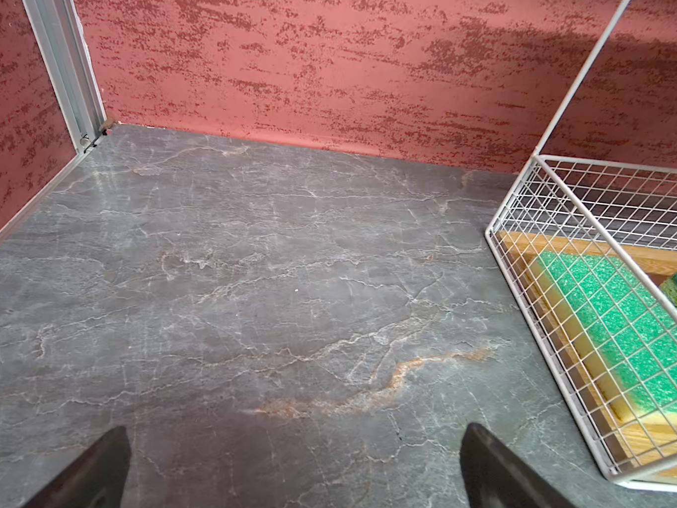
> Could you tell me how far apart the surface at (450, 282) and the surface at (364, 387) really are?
12 centimetres
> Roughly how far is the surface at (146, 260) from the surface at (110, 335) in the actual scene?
7 centimetres
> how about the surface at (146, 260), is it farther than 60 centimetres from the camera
no
